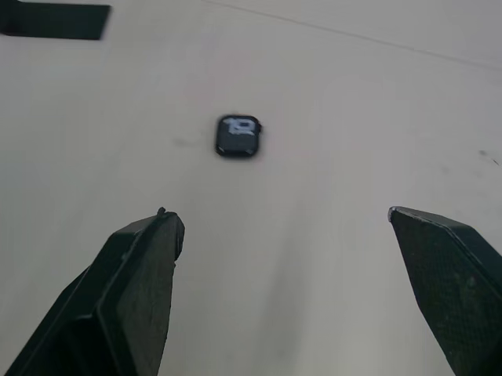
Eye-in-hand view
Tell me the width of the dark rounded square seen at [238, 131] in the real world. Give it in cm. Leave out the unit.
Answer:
3.3
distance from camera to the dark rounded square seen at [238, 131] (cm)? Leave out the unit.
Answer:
23.9
